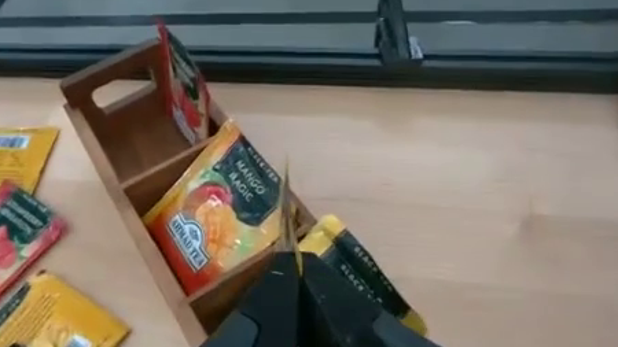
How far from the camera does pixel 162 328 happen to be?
0.229m

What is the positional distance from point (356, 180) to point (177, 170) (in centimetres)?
11.2

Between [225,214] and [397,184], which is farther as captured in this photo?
[397,184]

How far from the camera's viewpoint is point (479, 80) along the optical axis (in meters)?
0.324

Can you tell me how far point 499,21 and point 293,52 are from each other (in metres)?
1.552

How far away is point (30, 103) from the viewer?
1.110 ft

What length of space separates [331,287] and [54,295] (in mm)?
221

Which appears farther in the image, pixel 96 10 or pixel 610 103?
pixel 96 10

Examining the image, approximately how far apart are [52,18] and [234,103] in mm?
1949

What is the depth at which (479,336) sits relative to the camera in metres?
0.226

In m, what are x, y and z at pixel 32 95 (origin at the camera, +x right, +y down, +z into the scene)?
(-0.224, -0.064, 0.344)

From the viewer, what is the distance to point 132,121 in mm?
287

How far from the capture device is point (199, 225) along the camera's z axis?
21.4cm

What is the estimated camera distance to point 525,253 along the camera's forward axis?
9.94 inches

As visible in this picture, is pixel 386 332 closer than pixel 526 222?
Yes

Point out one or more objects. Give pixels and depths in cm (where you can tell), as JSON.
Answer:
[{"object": "mango sachet", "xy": [221, 216], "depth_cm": 21.3}, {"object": "yellow sachet", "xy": [352, 277]}]

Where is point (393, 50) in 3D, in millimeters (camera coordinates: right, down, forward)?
(56, -84, 318)

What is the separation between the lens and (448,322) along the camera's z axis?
0.230 metres
